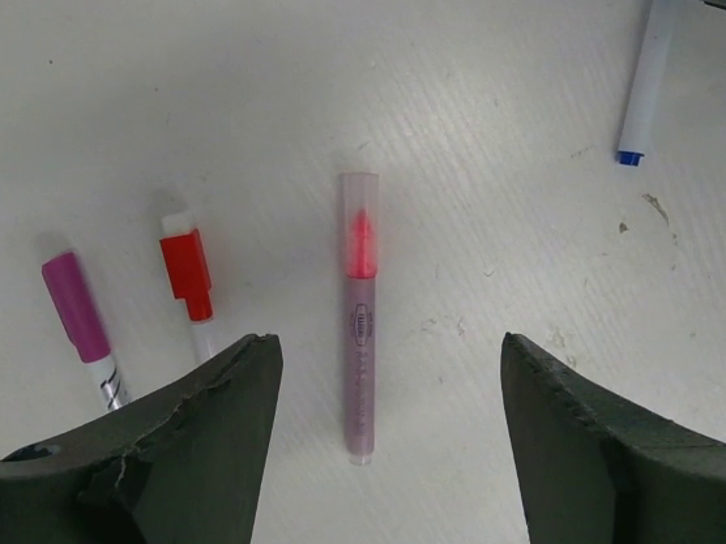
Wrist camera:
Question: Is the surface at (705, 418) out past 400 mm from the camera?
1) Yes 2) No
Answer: 2) No

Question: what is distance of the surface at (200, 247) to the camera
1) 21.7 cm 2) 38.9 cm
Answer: 1) 21.7 cm

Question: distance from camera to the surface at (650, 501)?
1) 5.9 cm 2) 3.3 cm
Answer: 1) 5.9 cm

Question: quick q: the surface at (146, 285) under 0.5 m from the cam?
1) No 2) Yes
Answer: 2) Yes

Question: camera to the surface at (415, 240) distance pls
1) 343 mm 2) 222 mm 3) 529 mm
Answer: 2) 222 mm

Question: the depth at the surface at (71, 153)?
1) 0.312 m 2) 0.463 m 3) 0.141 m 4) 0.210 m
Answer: 4) 0.210 m

